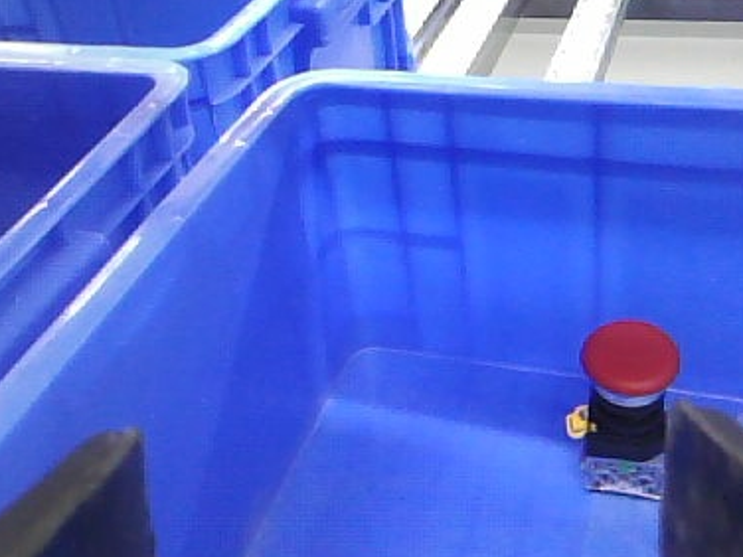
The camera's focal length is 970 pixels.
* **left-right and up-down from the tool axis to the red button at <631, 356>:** right by 93 mm / down by 108 mm
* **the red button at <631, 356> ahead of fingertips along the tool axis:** 234 mm
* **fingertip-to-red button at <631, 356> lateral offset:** right by 93 mm
